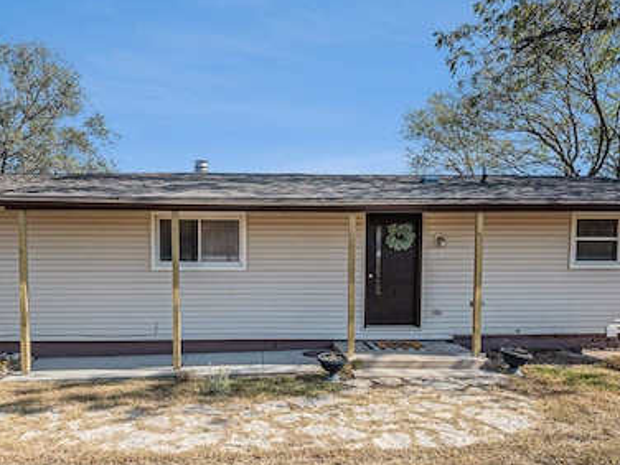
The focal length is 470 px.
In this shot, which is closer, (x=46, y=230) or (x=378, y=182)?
(x=46, y=230)

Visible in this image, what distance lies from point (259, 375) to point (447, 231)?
4.14 metres

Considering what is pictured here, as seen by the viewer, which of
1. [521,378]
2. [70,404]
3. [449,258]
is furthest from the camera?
[449,258]

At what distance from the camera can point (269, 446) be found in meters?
3.98

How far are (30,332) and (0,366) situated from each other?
2.65ft

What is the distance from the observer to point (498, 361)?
7.40 meters

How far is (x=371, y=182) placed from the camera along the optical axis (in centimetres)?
913

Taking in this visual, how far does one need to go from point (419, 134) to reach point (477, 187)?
38.1 ft

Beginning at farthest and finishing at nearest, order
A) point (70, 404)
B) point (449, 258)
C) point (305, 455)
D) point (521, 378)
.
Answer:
point (449, 258) → point (521, 378) → point (70, 404) → point (305, 455)

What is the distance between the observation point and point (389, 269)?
8383 mm

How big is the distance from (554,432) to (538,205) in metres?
3.76

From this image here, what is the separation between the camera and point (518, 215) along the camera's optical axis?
8422mm

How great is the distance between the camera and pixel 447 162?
19.8m

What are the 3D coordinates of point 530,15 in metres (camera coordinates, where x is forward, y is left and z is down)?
(8.55, -3.59, -3.59)

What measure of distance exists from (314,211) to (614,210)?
14.9ft

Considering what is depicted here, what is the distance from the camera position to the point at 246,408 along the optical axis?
4939 mm

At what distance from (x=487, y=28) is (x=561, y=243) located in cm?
409

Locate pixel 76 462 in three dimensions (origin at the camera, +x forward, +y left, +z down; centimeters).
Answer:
(346, 187, 185)

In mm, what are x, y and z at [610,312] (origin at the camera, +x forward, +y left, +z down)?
(8625, -5024, 1389)

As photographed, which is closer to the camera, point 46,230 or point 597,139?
point 46,230

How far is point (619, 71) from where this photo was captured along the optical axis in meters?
15.8

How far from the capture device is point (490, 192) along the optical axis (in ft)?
27.1
